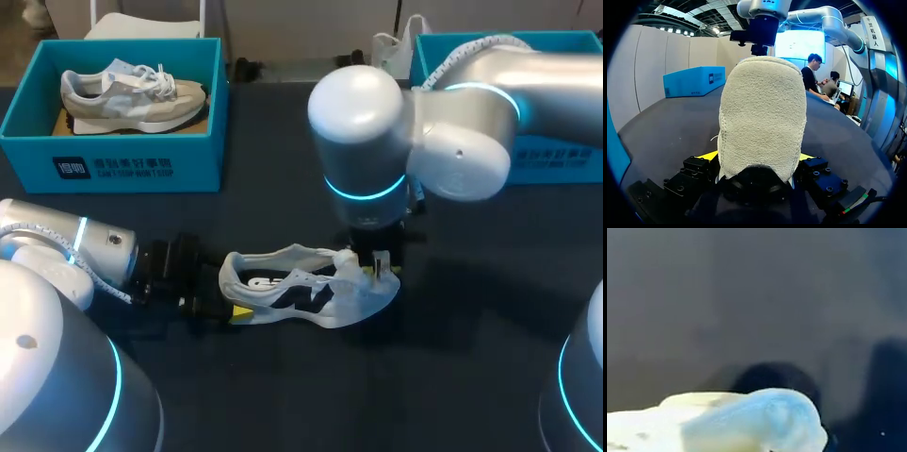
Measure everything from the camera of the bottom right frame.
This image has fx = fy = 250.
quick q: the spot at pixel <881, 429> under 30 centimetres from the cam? Yes
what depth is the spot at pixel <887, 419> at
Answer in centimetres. The spot at pixel <887, 419> sits about 17.8 centimetres away.
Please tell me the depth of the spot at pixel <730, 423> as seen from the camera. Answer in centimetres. Roughly 12.1 centimetres from the viewpoint.
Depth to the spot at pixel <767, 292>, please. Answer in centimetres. 20.3 centimetres or so.
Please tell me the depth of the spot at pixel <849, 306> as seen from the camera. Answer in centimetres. Roughly 20.3 centimetres.
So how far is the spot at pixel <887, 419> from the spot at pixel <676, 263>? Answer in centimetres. ~23.2 centimetres
